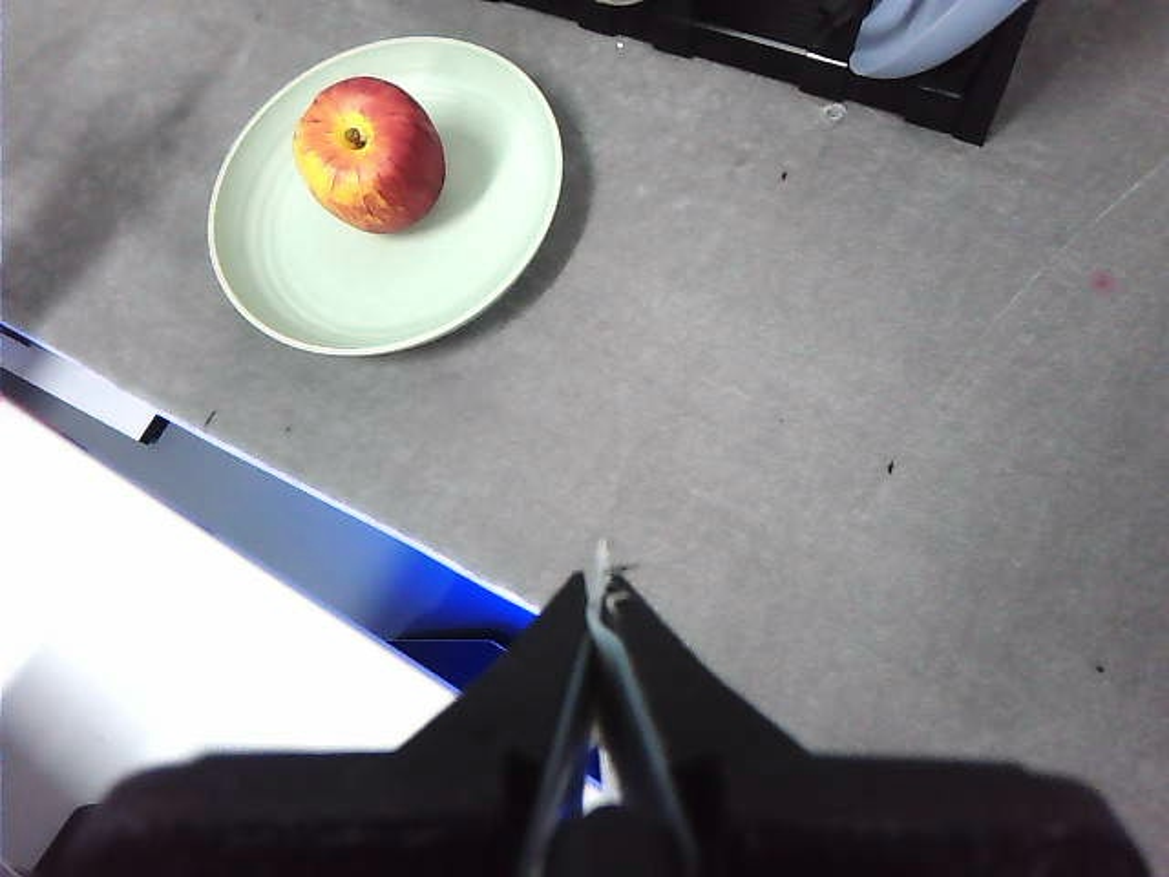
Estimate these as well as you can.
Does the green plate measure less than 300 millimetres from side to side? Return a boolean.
True
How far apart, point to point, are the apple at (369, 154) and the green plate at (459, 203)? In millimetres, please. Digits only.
66
